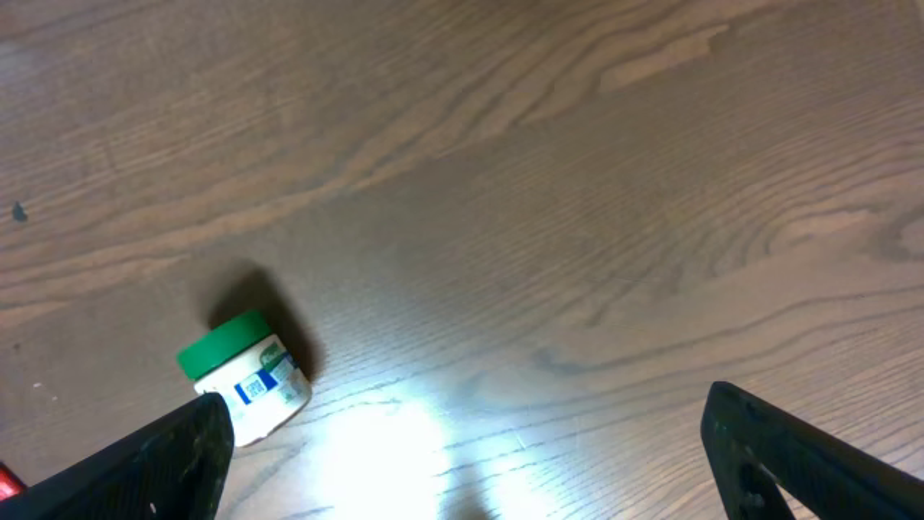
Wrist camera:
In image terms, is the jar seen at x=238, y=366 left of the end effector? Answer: yes
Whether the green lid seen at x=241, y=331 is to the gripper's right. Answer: no
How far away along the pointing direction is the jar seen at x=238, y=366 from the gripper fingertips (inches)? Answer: Something like 7.4 in.
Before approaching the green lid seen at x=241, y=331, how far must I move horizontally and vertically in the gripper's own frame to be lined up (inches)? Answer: Shift 6.2 in left and 4.6 in down.
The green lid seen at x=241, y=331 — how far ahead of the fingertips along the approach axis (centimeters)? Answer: Close to 21.3 cm.
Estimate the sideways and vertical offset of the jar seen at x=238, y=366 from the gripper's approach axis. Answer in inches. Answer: Go 6.0 in left and 5.1 in down.
